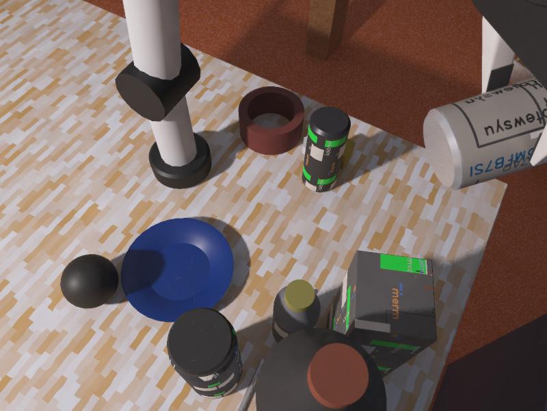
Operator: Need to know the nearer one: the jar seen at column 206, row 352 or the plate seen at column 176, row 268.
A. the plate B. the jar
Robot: B. the jar
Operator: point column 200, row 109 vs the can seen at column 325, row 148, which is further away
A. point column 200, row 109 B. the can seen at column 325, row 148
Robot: A. point column 200, row 109
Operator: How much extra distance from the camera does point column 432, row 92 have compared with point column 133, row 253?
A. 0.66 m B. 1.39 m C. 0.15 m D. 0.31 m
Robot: B. 1.39 m
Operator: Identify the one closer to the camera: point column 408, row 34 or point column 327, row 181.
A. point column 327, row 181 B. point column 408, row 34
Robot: A. point column 327, row 181
